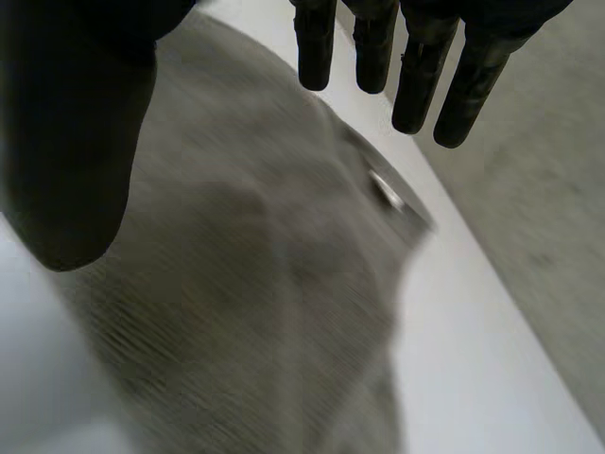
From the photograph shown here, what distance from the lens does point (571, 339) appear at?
1.878ft

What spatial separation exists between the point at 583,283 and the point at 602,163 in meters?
0.182

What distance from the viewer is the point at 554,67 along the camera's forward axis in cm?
58.5

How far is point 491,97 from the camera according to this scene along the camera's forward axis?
645mm

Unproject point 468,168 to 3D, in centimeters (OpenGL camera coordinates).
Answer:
(30.6, 10.0, -67.1)

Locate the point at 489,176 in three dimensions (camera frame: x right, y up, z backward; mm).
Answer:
(332, 83, -648)

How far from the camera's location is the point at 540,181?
1.964 feet

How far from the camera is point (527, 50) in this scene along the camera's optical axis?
0.609 m

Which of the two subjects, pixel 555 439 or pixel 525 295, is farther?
pixel 525 295

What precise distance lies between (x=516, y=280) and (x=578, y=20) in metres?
0.415

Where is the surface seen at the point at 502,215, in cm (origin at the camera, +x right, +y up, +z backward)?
(34.9, 1.5, -63.5)

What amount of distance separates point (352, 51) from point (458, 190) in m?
0.362

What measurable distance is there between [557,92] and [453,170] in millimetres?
195

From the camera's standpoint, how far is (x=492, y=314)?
1.812 feet

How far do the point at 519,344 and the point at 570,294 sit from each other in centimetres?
12.0

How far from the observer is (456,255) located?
576 mm

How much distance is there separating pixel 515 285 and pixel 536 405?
205 mm

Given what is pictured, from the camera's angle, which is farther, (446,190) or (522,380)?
(446,190)

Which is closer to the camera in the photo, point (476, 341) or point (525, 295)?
point (476, 341)

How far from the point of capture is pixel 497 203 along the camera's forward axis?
0.639 metres

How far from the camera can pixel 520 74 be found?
61.6 centimetres
